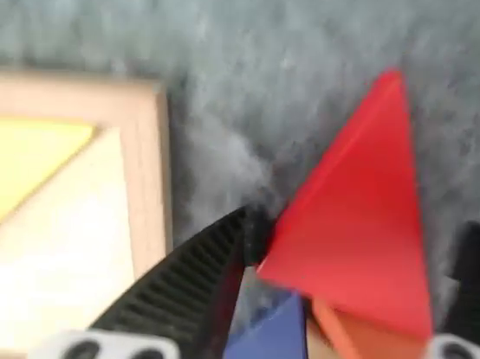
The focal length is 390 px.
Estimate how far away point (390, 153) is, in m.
0.099
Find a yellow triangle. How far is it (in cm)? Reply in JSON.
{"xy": [35, 145], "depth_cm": 10.0}
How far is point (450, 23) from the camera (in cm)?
9.2
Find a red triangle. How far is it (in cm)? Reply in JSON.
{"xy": [345, 248], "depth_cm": 11.2}
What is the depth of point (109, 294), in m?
0.133
